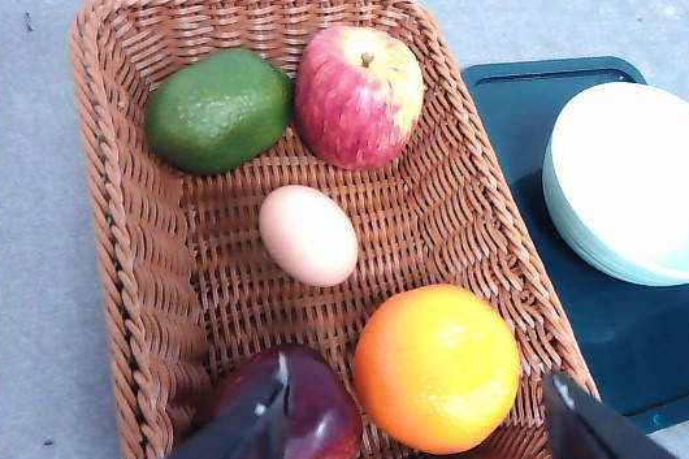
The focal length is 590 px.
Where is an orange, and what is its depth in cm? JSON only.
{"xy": [437, 354], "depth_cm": 25.8}
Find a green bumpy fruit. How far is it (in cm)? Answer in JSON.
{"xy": [220, 112], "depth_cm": 29.5}
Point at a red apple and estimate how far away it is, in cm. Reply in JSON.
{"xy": [359, 90], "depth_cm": 30.2}
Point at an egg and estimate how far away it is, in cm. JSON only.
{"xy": [307, 233], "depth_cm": 28.8}
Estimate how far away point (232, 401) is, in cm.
23.2
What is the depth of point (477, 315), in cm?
27.2
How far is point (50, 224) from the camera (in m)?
0.309
